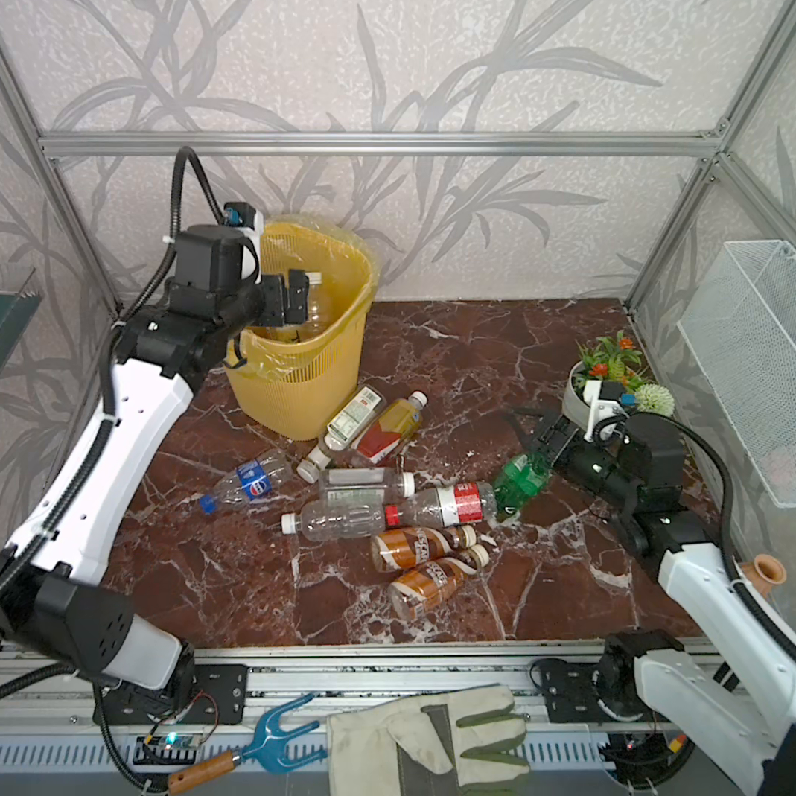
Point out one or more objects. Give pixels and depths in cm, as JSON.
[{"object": "white green work glove", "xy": [443, 741], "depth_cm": 70.7}]
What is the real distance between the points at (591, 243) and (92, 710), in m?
1.192
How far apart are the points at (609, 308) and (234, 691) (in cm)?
104.1
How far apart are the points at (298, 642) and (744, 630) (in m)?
0.555
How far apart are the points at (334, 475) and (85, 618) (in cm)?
55.7
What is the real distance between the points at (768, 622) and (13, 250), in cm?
111.8
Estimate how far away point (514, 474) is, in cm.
93.3
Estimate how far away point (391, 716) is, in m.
0.725
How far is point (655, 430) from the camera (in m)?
0.633
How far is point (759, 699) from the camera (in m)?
0.462
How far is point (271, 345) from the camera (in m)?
0.772
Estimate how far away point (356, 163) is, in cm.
101.6
